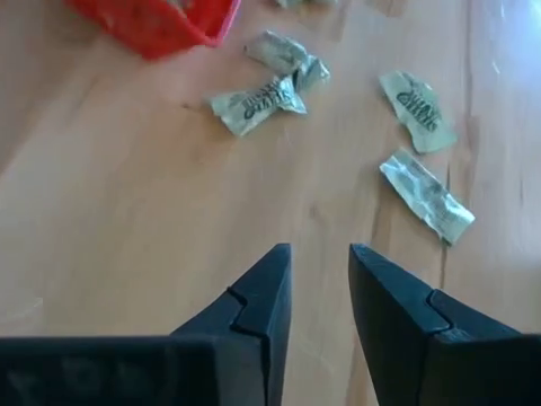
Q: Where should a robot be, right or left of the red bin @ <158, 28>, to push it away from the side edge of the picture it's nearest?
A: Left
Q: Swinging the camera to the left, is the red bin @ <158, 28> lost from view earlier or later than the middle of the current shot?
A: Later
Q: Which is nearer to bumping into the top border of the picture: the pale green packet @ <411, 95> or the small pale packet @ <422, 191>?
A: The pale green packet
Q: With scissors working up from the picture's bottom, which of the small pale packet @ <422, 191> or the pale green packet @ <411, 95> do they reach first?
A: The small pale packet
